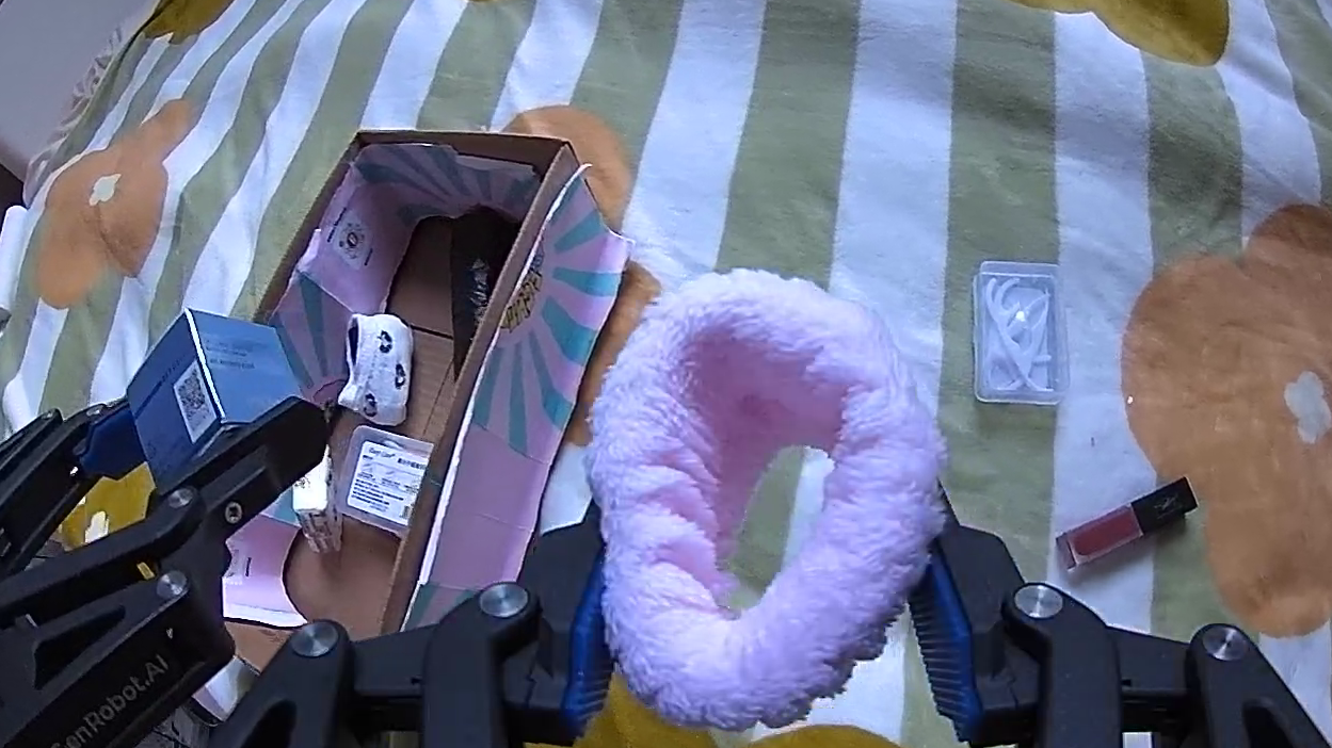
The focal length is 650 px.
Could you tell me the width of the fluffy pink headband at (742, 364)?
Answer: 4.8cm
